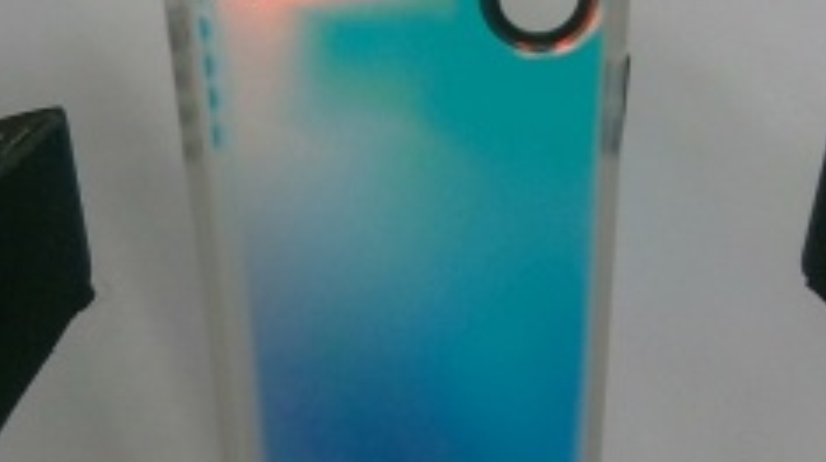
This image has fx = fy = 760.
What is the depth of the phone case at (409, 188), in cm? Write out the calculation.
Physical size: about 7.1 cm
Opposite edges: (194, 188), (614, 188)
Size in pixels = 614 - 194 = 420 px
Depth = focal length * physical size / size in pixels = 760 * 7.1 / 420 = 12.8 cm
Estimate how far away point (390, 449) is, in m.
0.143
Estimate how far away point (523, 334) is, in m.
0.132
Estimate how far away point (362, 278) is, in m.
0.133
